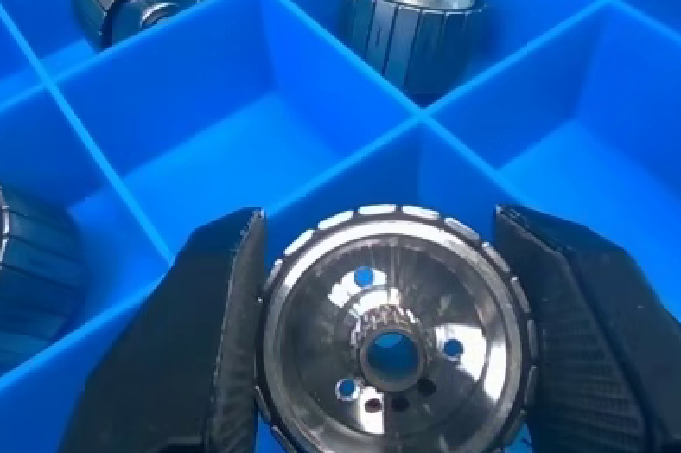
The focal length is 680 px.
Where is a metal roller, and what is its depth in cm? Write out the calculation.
Pixel: (396, 376)
Endpoints: (259, 342), (535, 363)
Size in the image = sqrt((535 - 259)^2 + (363 - 342)^2) = 277 px
Real size: about 3.3 cm
Distance = focal length * real size / size in the image = 680 * 3.3 / 277 = 8.1 cm
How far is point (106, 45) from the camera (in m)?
0.172
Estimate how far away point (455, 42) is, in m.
0.160
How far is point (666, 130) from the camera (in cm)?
14.2
